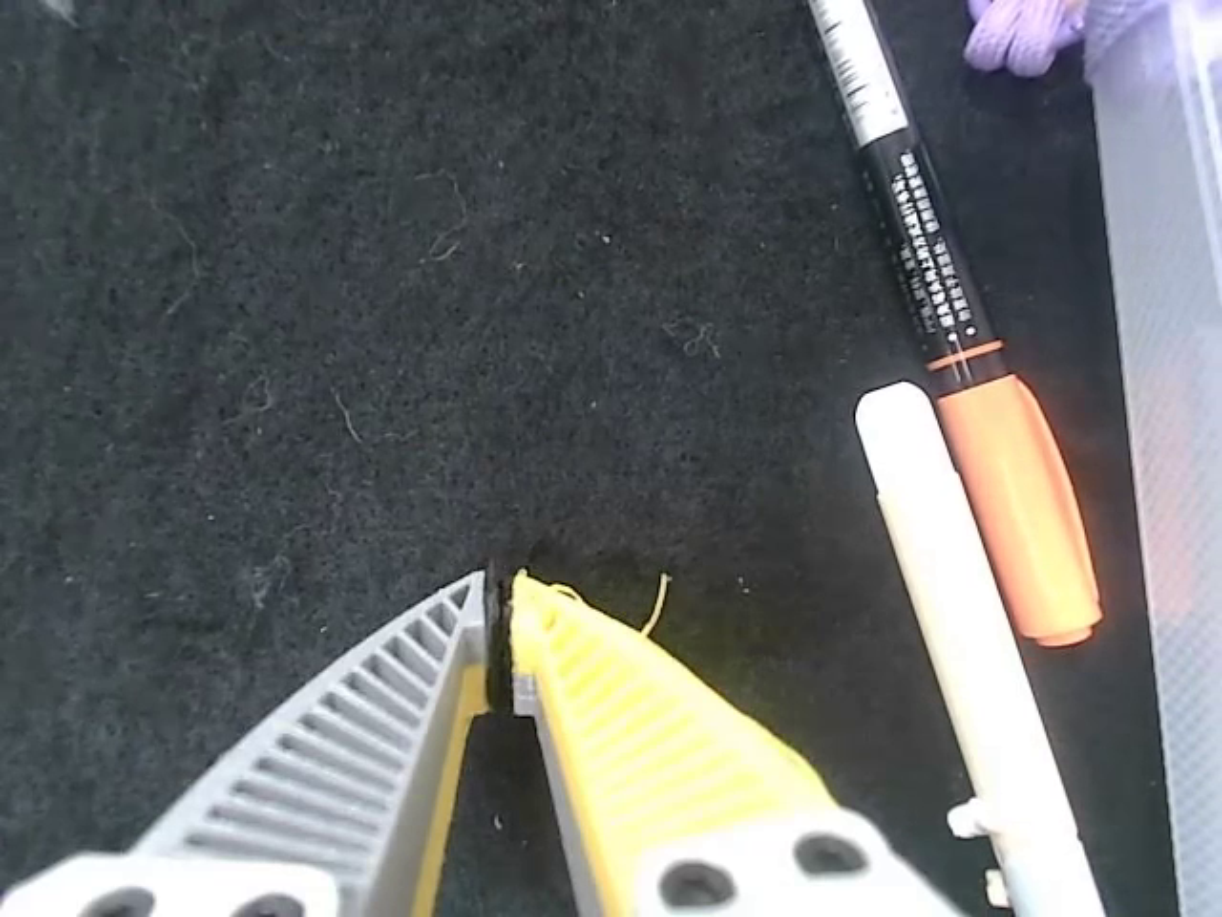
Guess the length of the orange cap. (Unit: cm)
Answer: 4.2
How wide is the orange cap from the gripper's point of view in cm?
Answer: 1.5
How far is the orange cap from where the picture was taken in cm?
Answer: 13.6
